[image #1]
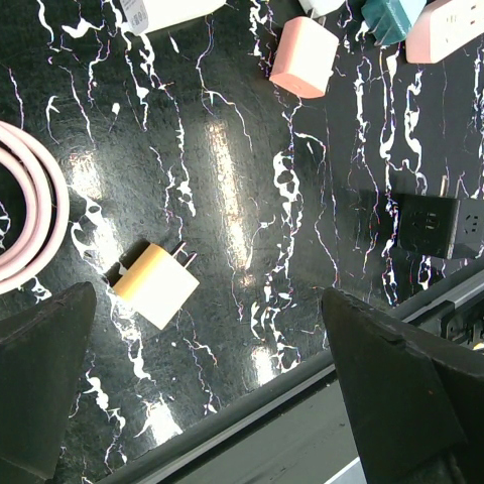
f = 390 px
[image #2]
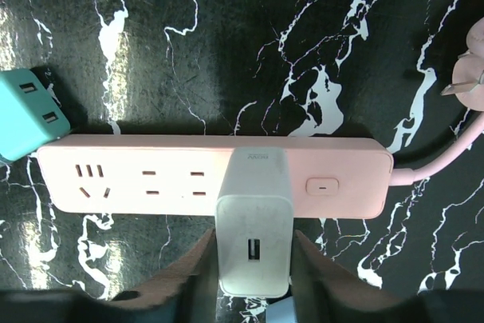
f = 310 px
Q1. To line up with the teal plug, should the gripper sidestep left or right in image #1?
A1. right

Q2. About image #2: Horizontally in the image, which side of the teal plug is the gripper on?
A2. right

